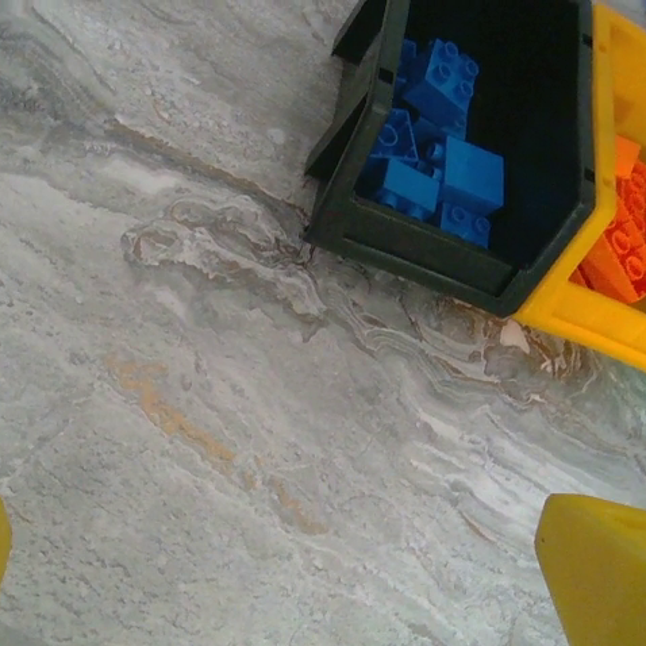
the small blue brick seen at [442, 75] - width:
38 millimetres
distance between the small blue brick seen at [442, 75] and the black bin seen at [530, 114]:
58 millimetres
